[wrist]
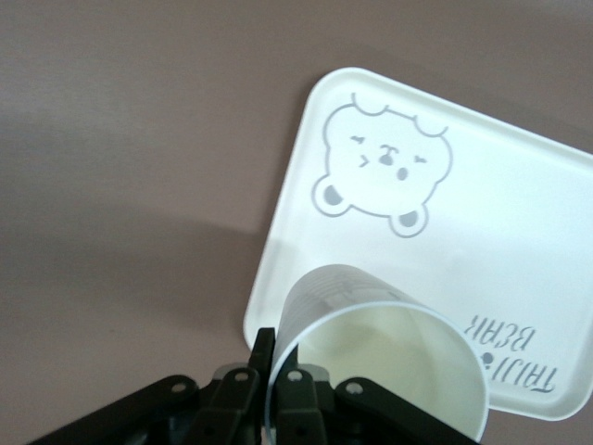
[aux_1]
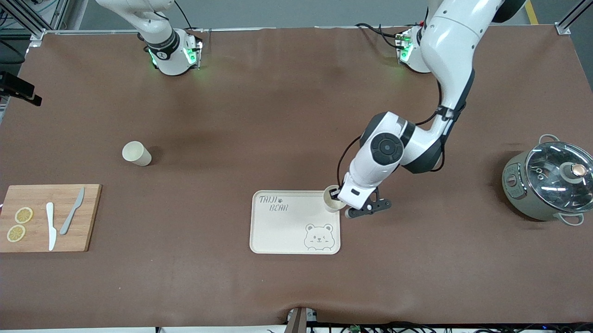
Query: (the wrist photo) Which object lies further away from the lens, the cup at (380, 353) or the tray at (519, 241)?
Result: Farther: the tray
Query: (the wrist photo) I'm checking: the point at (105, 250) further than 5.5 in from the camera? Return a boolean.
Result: true
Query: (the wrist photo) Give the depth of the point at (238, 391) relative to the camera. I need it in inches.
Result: Looks like 4.4 in.
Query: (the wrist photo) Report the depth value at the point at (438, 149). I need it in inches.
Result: About 10.7 in from the camera.
